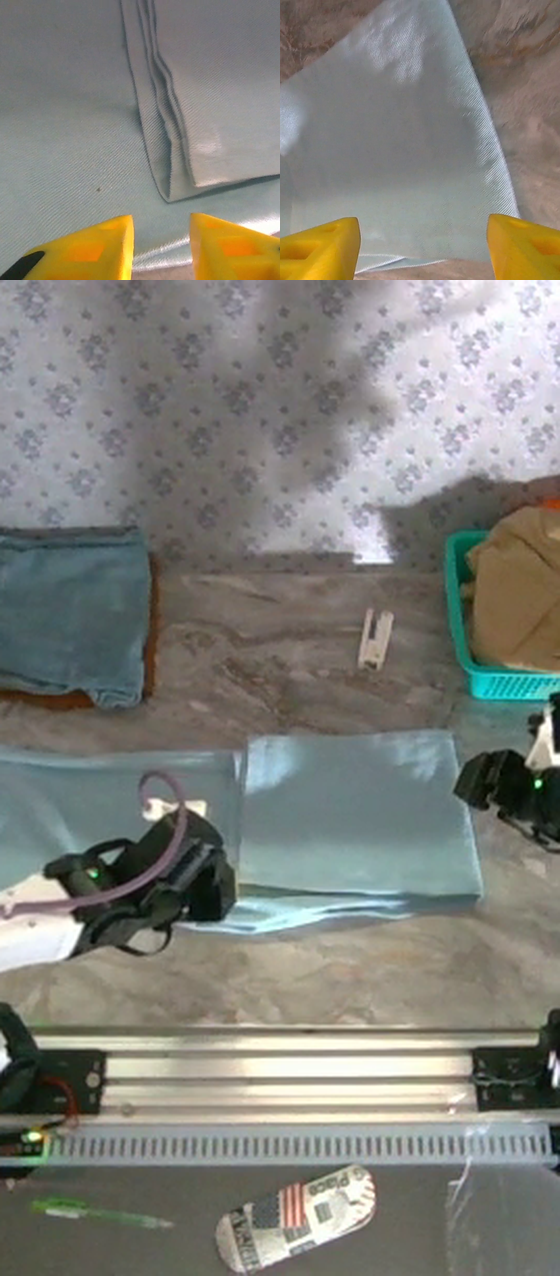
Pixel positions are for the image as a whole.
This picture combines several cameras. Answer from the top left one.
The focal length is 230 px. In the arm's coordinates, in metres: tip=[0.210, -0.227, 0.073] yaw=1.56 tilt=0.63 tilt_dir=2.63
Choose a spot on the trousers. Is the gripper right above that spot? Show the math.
Trousers: at (54, 116)
Where the gripper would land: (130, 203)
Offset right in the image: about -0.048 m
Offset up in the image: about 0.053 m
Image right, in the arm's axes = (cos(yaw), sin(yaw)) = (cos(1.56), sin(1.56)) = (0.011, 1.000)
Image up, in the arm's axes = (-sin(yaw), cos(yaw)) = (-1.000, 0.011)
Move = offset right * image right + offset up * image up = -0.048 * (0.011, 1.000) + 0.053 * (-1.000, 0.011) = (-0.054, -0.047) m
Target = tip + move = (0.210, -0.227) + (-0.054, -0.047) = (0.156, -0.274) m
Distance to move = sqrt((-0.054)^2 + (-0.047)^2) = 0.072 m
Lined up (within 0.02 m)? 0.072 >= 0.02, so no
